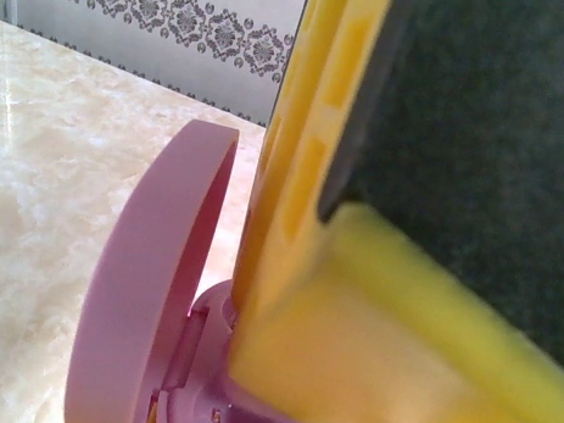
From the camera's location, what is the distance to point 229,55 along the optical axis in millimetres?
710

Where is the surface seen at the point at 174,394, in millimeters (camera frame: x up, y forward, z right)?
(-28, 70, -16)

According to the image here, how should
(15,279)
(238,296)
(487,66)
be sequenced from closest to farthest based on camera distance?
1. (487,66)
2. (238,296)
3. (15,279)

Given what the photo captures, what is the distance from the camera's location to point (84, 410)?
0.058 metres

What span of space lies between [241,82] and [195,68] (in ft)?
0.244

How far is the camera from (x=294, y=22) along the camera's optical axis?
665 millimetres

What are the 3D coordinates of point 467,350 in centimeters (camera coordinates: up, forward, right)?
(-1.0, 3.4, 1.3)

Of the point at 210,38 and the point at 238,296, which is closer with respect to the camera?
the point at 238,296

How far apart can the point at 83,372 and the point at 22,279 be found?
13.25 inches

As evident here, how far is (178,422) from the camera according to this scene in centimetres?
6.6

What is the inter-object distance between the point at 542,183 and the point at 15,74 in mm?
666

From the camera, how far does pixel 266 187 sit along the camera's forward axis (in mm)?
76

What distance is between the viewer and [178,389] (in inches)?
2.80

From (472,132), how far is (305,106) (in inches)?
1.66

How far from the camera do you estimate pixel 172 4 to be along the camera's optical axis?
2.281ft

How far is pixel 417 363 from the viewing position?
0.037 m

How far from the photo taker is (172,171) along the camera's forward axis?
0.068 metres

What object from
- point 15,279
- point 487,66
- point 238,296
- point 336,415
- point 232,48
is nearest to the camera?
point 487,66

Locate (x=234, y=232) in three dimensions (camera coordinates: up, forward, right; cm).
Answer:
(-2.1, 46.6, -4.6)

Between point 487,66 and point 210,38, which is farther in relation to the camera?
point 210,38

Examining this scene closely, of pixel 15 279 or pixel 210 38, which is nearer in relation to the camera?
pixel 15 279

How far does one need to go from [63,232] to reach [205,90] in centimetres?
40.7

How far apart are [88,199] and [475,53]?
0.454 m
